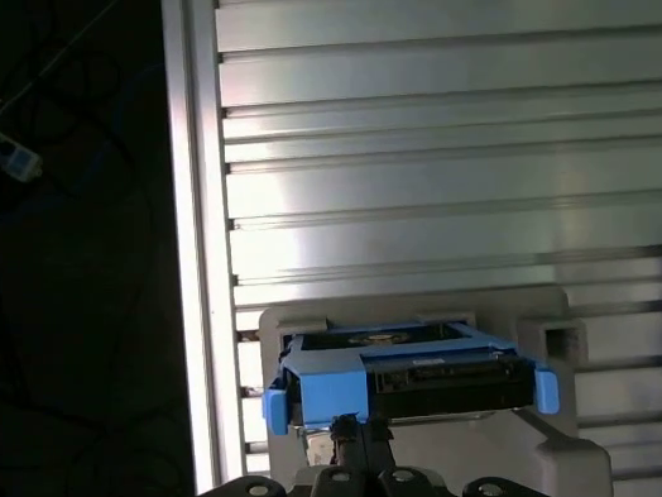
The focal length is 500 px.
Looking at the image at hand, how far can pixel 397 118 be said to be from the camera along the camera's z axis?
0.36m

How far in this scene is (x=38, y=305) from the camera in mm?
1133

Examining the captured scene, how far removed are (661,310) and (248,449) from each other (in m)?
0.31

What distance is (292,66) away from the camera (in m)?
0.36

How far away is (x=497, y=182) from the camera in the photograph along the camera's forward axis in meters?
0.36

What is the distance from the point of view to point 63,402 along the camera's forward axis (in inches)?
44.50

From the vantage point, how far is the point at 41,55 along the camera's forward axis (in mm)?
1159

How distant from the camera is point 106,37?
116.8 centimetres

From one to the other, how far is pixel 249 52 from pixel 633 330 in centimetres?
33.9

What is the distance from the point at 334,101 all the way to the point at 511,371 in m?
0.23

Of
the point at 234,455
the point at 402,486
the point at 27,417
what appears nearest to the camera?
the point at 402,486

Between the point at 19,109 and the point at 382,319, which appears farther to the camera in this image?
the point at 19,109

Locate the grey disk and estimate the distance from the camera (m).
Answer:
(408,380), 0.199 m

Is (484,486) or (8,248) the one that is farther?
(8,248)

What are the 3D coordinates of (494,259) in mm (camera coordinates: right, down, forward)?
(116, 8, 356)

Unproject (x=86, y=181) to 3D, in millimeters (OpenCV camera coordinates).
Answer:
(-568, -155, 1153)

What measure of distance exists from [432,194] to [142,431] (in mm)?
1042

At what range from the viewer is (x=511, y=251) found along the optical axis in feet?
1.17
